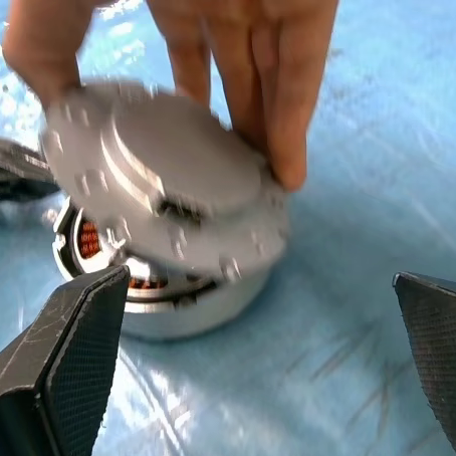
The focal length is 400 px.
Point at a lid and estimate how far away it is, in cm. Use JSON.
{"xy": [175, 190], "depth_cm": 10.8}
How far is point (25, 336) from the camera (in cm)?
6.6
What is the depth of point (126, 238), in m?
0.106
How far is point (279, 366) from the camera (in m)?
0.151
